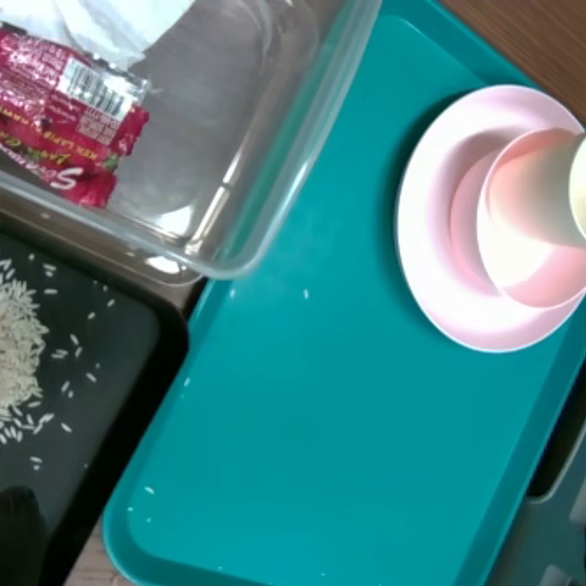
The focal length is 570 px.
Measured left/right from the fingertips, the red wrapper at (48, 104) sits 5 inches to the left.
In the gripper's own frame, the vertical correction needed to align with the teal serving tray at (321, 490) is 8 inches down.
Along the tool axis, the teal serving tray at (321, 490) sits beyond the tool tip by 9 inches.
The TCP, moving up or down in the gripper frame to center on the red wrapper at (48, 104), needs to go 2 inches up.
